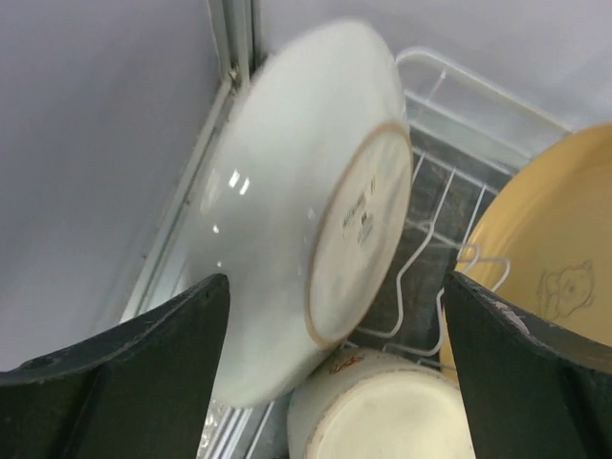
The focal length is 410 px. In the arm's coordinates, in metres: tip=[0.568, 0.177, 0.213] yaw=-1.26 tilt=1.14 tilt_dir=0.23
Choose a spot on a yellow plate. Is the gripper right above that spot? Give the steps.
Yellow plate: pixel (605, 220)
Where the gripper would land: (320, 295)
Gap right in the picture ≈ 0.168 m
Gap up in the picture ≈ 0.044 m
Picture right, in the arm's axes = (cos(yaw), sin(yaw)) = (cos(-1.26), sin(-1.26)) = (0.306, -0.952)
Picture up, in the arm's axes = (-sin(yaw), cos(yaw)) = (0.952, 0.306)
Move = gap right · picture right + gap up · picture up = 0.168 · (0.306, -0.952) + 0.044 · (0.952, 0.306) = (0.093, -0.146) m
Target = tip + move = (0.568, 0.177) + (0.093, -0.146) = (0.661, 0.031) m
Length of the move = √(0.093² + (-0.146)²) = 0.173 m
Lined up (within 0.02 m)? 0.173 ≥ 0.02, so no
